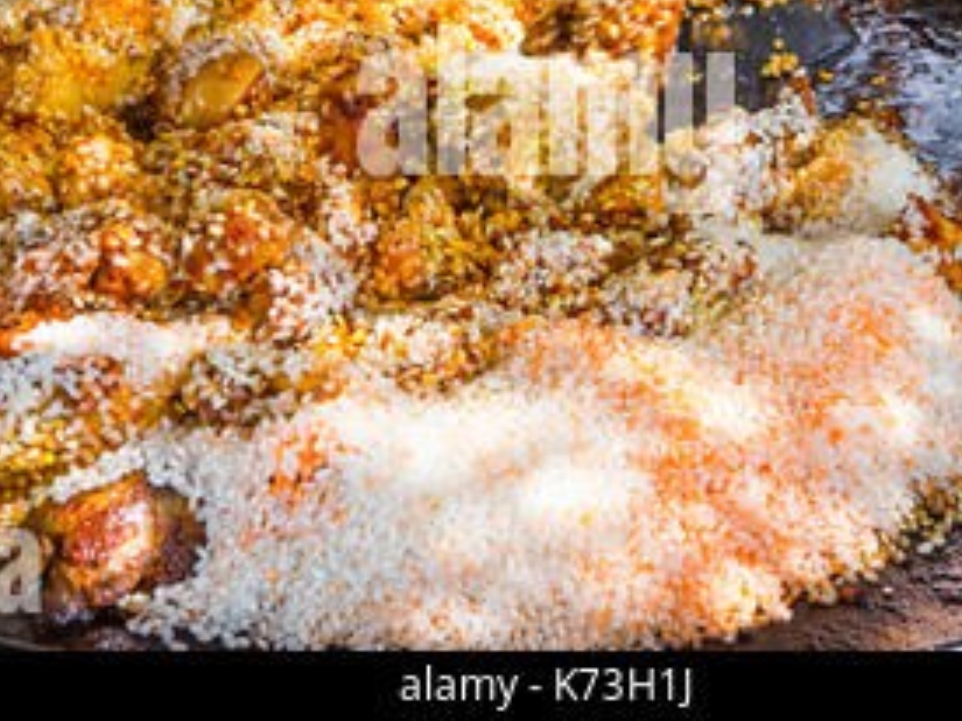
Input: The spot at pixel (834, 138) vs the fried chicken piece seen at (43, 397): is the first one farther from the camera? Yes or no?
Output: Yes
Input: what depth is the spot at pixel (585, 292) at
Give it in centimeters. A rough figure will do. Number only.
Output: 78
Input: Measure how far the fried chicken piece seen at (43, 397) and the cooked meat chunk seen at (113, 547) are from each other. Give it in centimeters. A rough figure will do. Number only.
Output: 6
